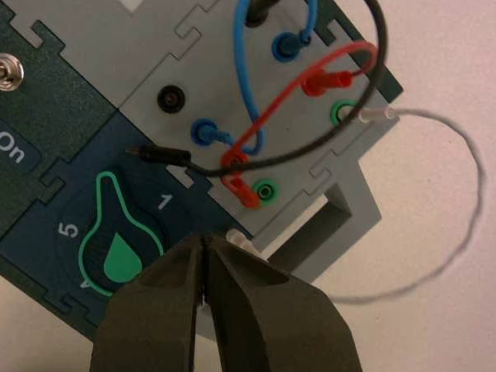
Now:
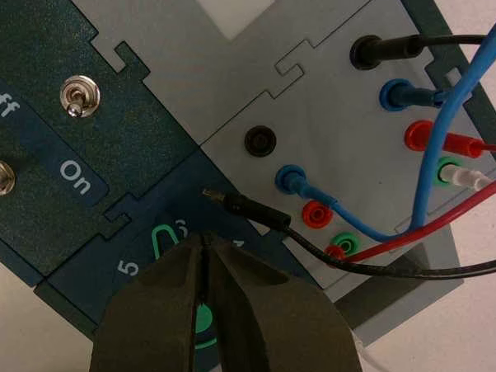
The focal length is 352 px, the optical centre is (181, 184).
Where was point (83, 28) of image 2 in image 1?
[1, 11]
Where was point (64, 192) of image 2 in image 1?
[1, 162]
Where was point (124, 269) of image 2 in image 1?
[64, 231]
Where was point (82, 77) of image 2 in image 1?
[5, 55]
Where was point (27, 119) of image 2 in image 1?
out of view
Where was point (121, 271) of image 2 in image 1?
[62, 234]
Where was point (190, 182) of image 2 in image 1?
[114, 143]
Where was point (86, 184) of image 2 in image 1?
[20, 153]
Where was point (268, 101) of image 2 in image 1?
[173, 62]
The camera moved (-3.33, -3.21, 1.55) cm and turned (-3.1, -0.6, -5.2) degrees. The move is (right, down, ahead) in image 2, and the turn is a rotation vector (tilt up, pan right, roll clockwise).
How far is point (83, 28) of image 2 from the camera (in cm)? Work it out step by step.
In image 1: (1, 11)
Lens distortion: small
With the camera's turn undone = (1, 11) rotated by (3.1, 0.6, 5.2) degrees = (18, -28)
Parallax in x = 18 − 83 = -65 px
Pixels from centre = 18 − 181 = -163 px
Depth = (focal length × move right − pixels from centre × move ahead) ÷ parallax = (352 × (-3.33) − (-163) × 1.55) ÷ (-65) = (-1172.16 − (-252.65)) ÷ (-65) = -919.51 ÷ (-65) = 14.1 cm
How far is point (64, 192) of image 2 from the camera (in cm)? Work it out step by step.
In image 1: (1, 162)
Lens distortion: small
With the camera's turn undone = (1, 162) rotated by (3.1, 0.6, 5.2) degrees = (8, 127)
Parallax in y = 127 − 192 = -65 px
Pixels from centre = 127 − 184 = -57 px
Depth = (focal length × move down − pixels from centre × move ahead) ÷ parallax = (352 × (-3.21) − (-57) × 1.55) ÷ (-65) = (-1129.92 − (-88.35)) ÷ (-65) = -1041.57 ÷ (-65) = 16.0 cm
